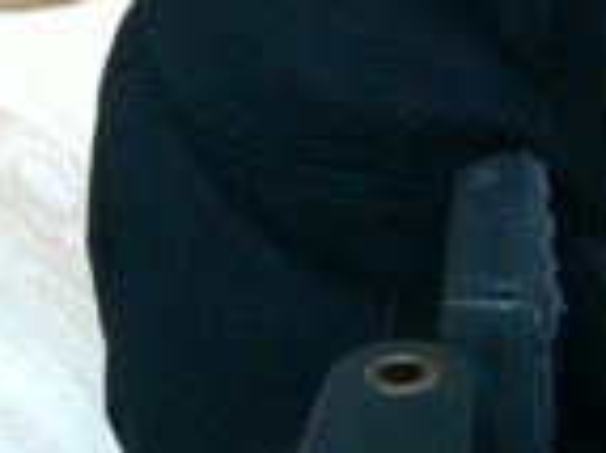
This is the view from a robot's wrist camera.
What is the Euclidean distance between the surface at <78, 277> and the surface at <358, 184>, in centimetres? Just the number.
15.5
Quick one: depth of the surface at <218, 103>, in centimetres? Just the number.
15.3
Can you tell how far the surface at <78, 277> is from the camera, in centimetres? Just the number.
27.4
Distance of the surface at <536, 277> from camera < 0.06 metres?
No.
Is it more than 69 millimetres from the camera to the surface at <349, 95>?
Yes.
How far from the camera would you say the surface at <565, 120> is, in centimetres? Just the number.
10.8
